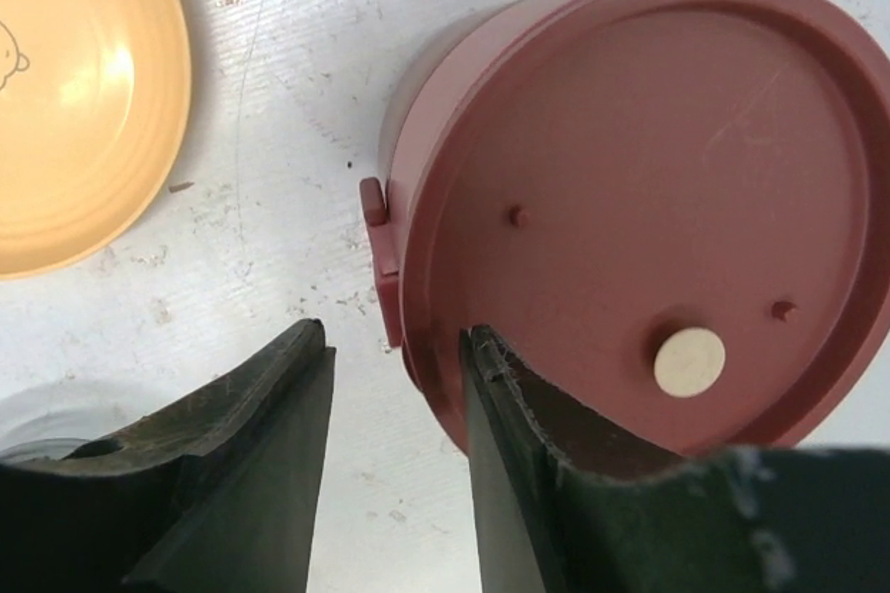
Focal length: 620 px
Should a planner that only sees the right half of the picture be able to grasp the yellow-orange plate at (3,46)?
no

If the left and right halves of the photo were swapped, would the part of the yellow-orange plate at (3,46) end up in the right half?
yes

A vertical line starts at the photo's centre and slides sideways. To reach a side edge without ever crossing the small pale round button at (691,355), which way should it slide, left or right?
left

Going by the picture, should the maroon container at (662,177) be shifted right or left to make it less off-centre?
left

